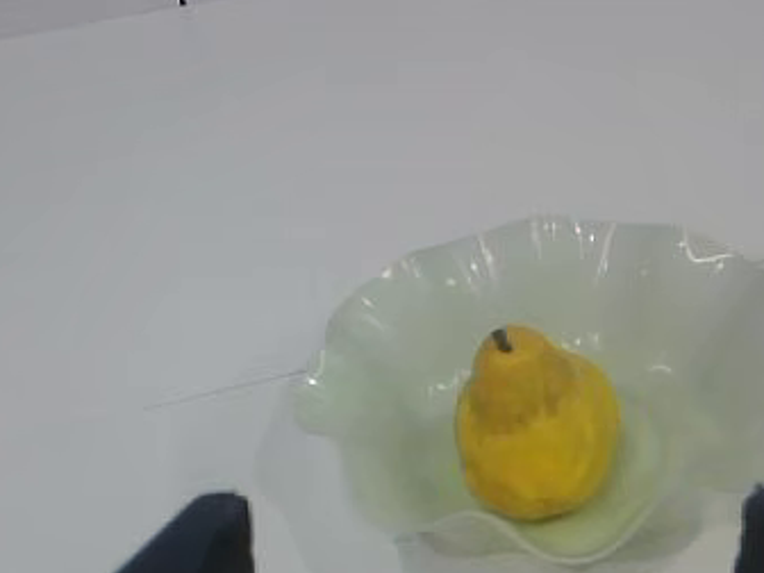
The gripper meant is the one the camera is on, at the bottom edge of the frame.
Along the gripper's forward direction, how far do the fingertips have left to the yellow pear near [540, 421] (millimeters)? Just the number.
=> 282
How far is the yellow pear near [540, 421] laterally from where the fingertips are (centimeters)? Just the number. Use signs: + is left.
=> -2.2
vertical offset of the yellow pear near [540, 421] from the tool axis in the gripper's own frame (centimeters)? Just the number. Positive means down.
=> 13.5
